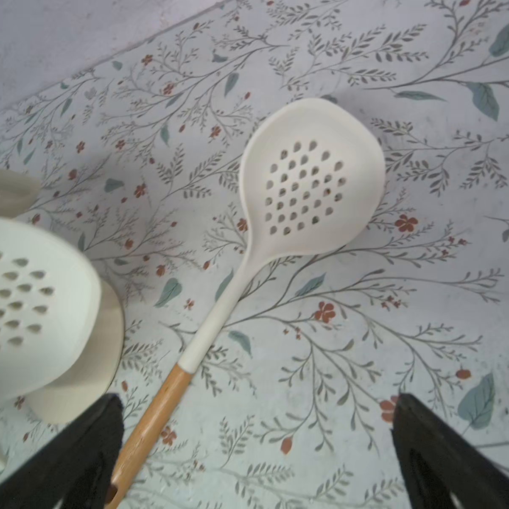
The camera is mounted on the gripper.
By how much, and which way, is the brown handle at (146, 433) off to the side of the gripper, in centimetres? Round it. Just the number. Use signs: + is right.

-9

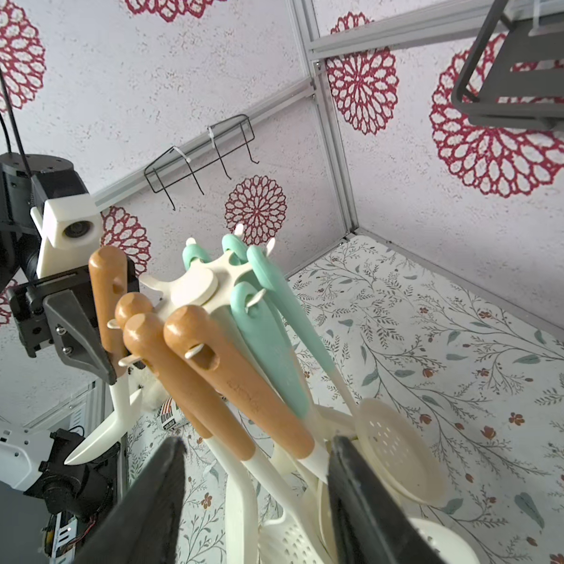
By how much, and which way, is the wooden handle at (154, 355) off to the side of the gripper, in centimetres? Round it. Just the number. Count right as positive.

-4

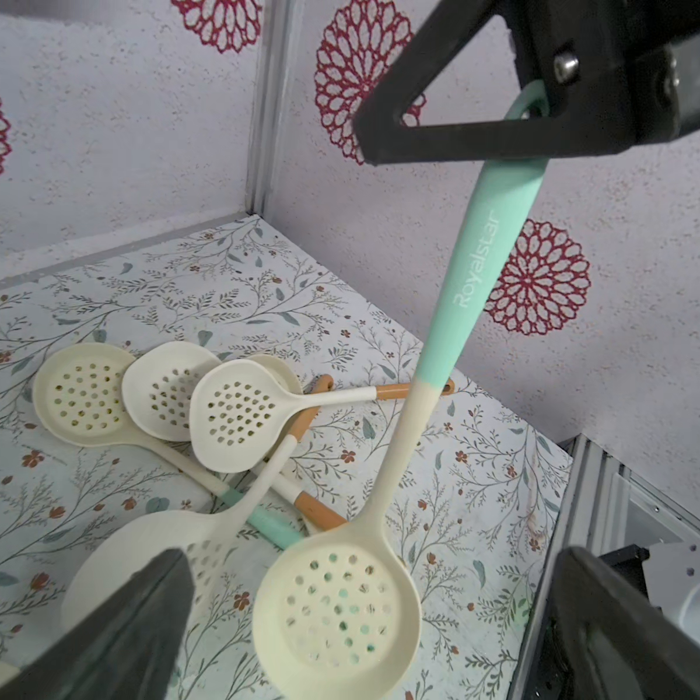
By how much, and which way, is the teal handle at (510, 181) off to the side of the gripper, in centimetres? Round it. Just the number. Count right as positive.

4

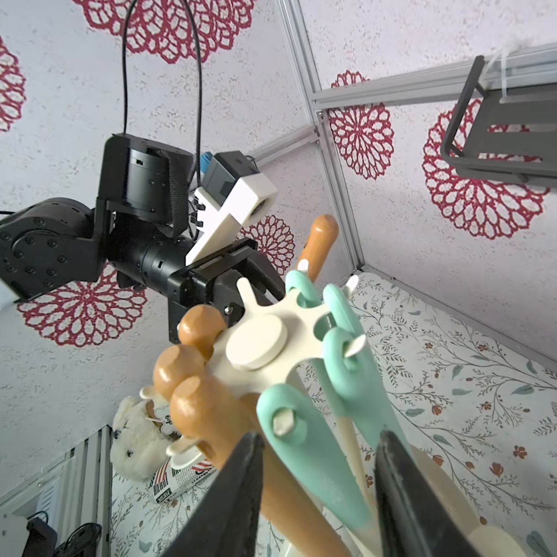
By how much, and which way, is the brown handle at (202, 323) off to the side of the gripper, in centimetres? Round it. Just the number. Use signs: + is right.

-5

